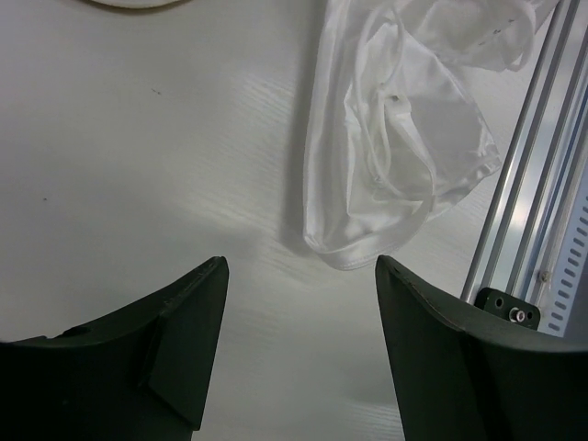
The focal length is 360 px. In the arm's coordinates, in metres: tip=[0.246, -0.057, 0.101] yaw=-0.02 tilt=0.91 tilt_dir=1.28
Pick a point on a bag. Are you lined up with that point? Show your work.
Bag: pixel (401, 142)
Spot straight below the gripper: (258, 249)
Error right in the picture ≈ 0.091 m
Error up in the picture ≈ 0.069 m
Picture right, in the arm's axes = (cos(yaw), sin(yaw)) = (cos(-0.02), sin(-0.02)) = (1.000, -0.020)
Picture up, in the arm's axes = (-sin(yaw), cos(yaw)) = (0.020, 1.000)
Move = error right × picture right + error up × picture up = 0.091 × (1.000, -0.020) + 0.069 × (0.020, 1.000) = (0.092, 0.067) m
Goal = tip + move = (0.246, -0.057) + (0.092, 0.067) = (0.338, 0.010) m
Length of the move = √(0.092² + 0.067²) = 0.114 m
Lined up (within 0.02 m)? 0.114 ≥ 0.02, so no
